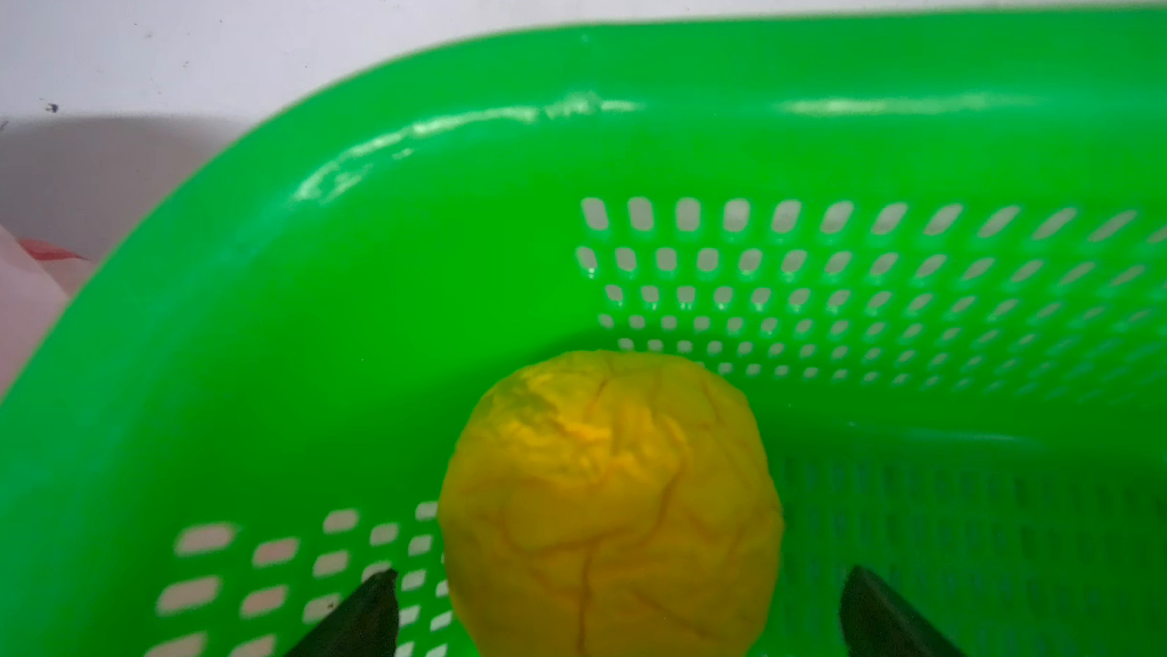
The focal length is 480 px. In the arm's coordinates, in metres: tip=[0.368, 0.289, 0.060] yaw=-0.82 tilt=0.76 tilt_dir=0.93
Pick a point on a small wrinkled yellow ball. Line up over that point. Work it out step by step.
Small wrinkled yellow ball: at (612, 537)
Going straight down, the gripper lands at: (618, 595)
Offset right in the image ≈ 0.003 m
Offset up in the image ≈ 0.014 m
Image right, in the arm's axes = (cos(yaw), sin(yaw)) = (cos(-0.82), sin(-0.82)) = (0.682, -0.731)
Image up, in the arm's axes = (-sin(yaw), cos(yaw)) = (0.731, 0.682)
Move = offset right · image right + offset up · image up = 0.003 · (0.682, -0.731) + 0.014 · (0.731, 0.682) = (0.012, 0.007) m
Target = tip + move = (0.368, 0.289) + (0.012, 0.007) = (0.380, 0.296) m
Distance to move = √(0.012² + 0.007²) = 0.014 m
Lined up to begin with (within 0.02 m)? 0.014 < 0.02, so yes
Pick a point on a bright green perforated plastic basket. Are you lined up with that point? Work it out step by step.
Bright green perforated plastic basket: at (681, 86)
Going straight down, the gripper lands at: (618, 595)
Offset right in the image ≈ 0.017 m
Offset up in the image ≈ 0.066 m
Image right, in the arm's axes = (cos(yaw), sin(yaw)) = (cos(-0.82), sin(-0.82)) = (0.682, -0.731)
Image up, in the arm's axes = (-sin(yaw), cos(yaw)) = (0.731, 0.682)
Move = offset right · image right + offset up · image up = 0.017 · (0.682, -0.731) + 0.066 · (0.731, 0.682) = (0.060, 0.033) m
Target = tip + move = (0.368, 0.289) + (0.060, 0.033) = (0.428, 0.322) m
Distance to move = √(0.060² + 0.033²) = 0.068 m
Lined up (within 0.02 m)? 0.068 ≥ 0.02, so no
